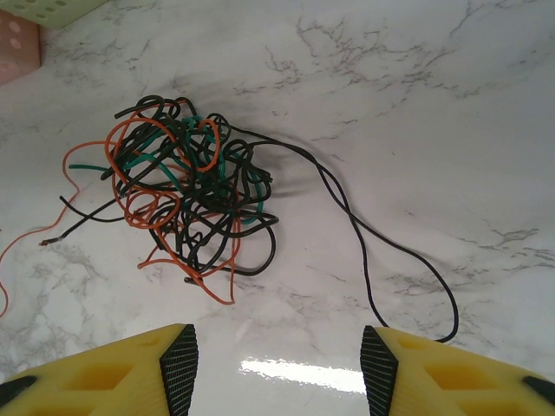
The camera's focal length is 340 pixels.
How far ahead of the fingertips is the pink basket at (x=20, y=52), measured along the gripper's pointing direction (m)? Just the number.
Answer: 0.270
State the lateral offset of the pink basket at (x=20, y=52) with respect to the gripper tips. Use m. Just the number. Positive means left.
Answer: 0.236
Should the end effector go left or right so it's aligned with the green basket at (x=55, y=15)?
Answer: left
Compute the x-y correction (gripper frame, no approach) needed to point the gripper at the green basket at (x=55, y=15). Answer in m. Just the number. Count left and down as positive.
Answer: (0.194, -0.096)
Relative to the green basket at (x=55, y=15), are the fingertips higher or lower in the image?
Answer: lower
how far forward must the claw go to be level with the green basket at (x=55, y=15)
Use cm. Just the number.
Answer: 26.5
